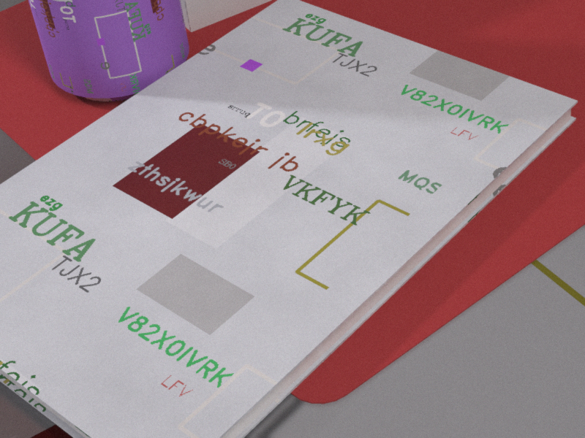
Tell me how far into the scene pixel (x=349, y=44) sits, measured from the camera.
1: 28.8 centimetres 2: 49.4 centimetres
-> 2: 49.4 centimetres
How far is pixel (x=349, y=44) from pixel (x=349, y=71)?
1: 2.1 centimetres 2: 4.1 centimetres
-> 1: 2.1 centimetres
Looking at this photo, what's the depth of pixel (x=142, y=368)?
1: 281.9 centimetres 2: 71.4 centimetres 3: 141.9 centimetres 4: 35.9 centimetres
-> 4: 35.9 centimetres
